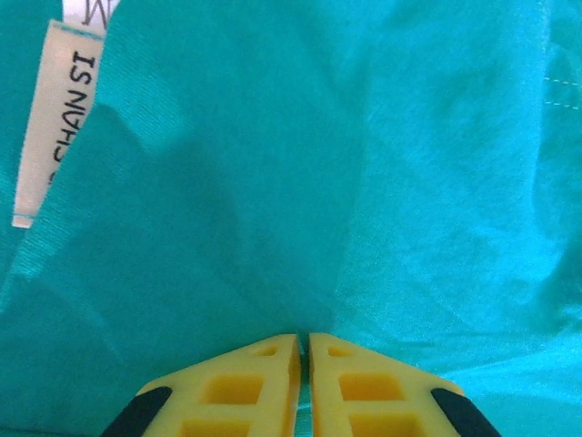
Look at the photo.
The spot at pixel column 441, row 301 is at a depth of 100 mm.
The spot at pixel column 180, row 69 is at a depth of 72 mm.
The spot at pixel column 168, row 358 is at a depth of 83 mm.
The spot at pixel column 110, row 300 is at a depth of 77 mm.
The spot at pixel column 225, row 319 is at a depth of 84 mm.
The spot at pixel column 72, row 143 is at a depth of 68 mm.
